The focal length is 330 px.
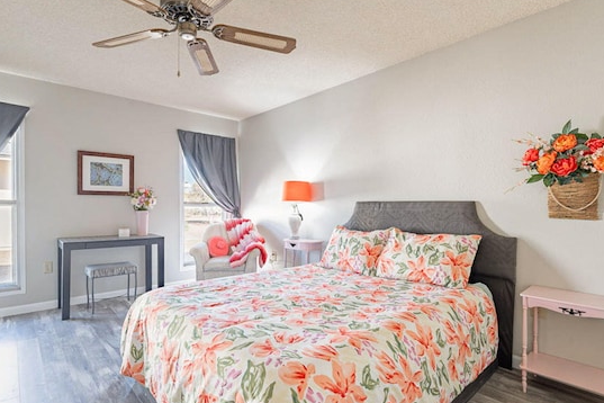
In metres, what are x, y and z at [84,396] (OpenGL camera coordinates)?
(-1.36, -1.22, -2.00)

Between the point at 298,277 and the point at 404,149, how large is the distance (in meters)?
1.63

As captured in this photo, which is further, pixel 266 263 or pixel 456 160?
pixel 266 263

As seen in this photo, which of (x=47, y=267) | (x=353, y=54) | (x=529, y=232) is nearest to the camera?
(x=529, y=232)

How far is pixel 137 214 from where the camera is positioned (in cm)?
424

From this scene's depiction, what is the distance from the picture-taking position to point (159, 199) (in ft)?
15.0

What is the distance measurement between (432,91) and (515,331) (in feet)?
6.87

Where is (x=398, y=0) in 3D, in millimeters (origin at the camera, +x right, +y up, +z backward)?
(644, 1347, -2319)

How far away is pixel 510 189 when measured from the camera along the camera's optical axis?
266 cm

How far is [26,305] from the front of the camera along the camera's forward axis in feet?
11.6

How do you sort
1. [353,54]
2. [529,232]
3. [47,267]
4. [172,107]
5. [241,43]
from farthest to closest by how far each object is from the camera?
[172,107], [47,267], [353,54], [529,232], [241,43]

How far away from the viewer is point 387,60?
3.26 metres

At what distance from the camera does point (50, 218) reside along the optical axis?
12.1ft

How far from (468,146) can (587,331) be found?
5.05 ft

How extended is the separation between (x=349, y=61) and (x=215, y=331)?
273 cm

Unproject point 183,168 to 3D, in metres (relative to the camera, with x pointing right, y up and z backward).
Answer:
(-1.73, 0.48, -4.83)

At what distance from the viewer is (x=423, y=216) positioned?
3.07 metres

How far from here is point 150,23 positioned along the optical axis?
2568 millimetres

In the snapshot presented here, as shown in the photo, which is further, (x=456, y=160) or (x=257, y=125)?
(x=257, y=125)

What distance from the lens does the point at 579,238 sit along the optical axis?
2363mm

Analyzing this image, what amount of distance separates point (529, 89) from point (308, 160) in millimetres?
2333

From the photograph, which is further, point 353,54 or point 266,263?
point 266,263

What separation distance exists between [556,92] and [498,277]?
4.57 feet
